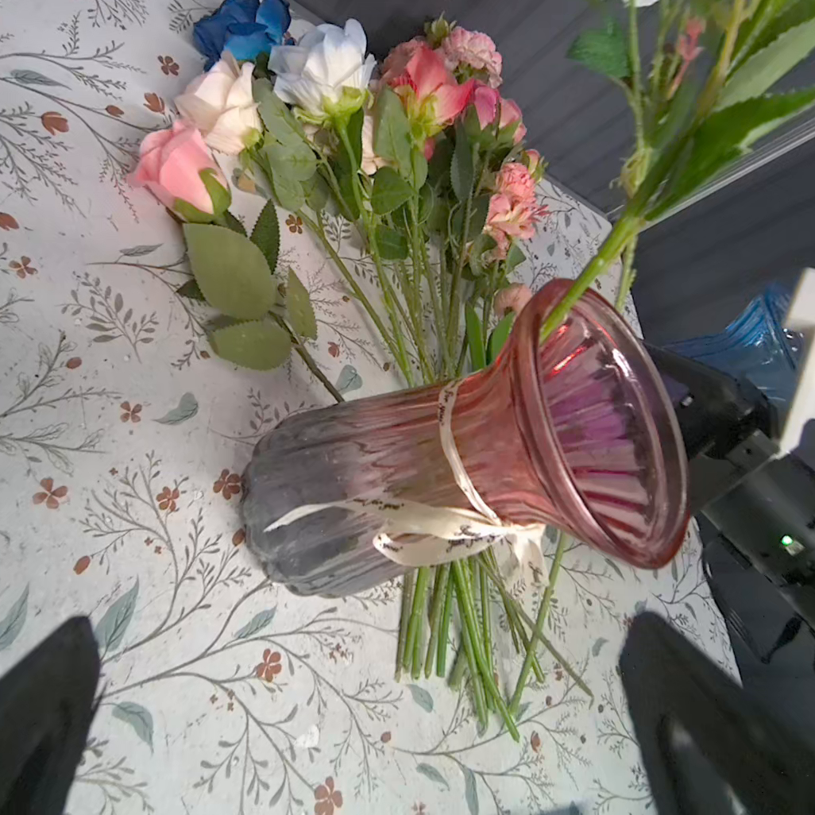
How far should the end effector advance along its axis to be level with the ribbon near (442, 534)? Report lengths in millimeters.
Looks like 95 mm.
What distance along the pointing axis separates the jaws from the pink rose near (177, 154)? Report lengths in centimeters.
The pink rose near (177, 154): 28.6 cm.
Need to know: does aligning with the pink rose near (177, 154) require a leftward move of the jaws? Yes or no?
Yes
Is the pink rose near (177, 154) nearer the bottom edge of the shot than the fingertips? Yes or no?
No.
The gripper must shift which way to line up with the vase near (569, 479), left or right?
Looks like right.
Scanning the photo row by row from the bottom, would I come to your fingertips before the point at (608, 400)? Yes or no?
Yes.
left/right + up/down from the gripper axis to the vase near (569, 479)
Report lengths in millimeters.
Aligning the claw with the vase near (569, 479) in the end effector's frame takes 65 mm to the right and 20 mm down.
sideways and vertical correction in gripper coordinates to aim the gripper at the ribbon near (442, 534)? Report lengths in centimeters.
To line the gripper up with the ribbon near (442, 534) in its own frame, it should move 3.4 cm to the right and 7.2 cm down.
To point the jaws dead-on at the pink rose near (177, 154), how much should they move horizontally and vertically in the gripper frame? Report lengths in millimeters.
Move the gripper 110 mm to the left and 35 mm up.
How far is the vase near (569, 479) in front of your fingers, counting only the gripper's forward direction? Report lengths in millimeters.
65 mm.
